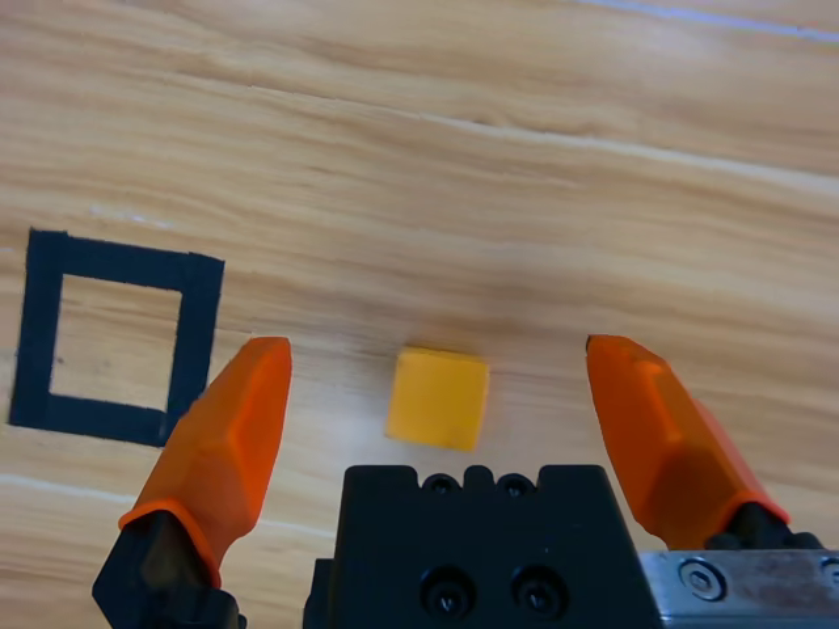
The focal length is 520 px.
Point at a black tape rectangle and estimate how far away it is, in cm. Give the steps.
Position in the image: (112, 338)
Endpoints: (98, 436), (128, 245)
Size in pixels = √((128 - 98)² + (436 - 245)²) = 193 px
Physical size ≈ 10.1 cm
Distance from the camera = focal length × physical size / size in pixels = 520 × 10.1 / 193 = 27.2 cm
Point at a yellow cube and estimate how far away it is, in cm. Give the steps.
Position in the image: (441, 397)
Endpoints: (391, 391), (485, 405)
Size in pixels = √((485 - 391)² + (405 - 391)²) = 95 px
Physical size ≈ 4.5 cm
Distance from the camera = focal length × physical size / size in pixels = 520 × 4.5 / 95 = 24.6 cm
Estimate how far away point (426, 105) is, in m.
0.252
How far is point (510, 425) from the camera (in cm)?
26.1
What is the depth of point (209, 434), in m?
0.101
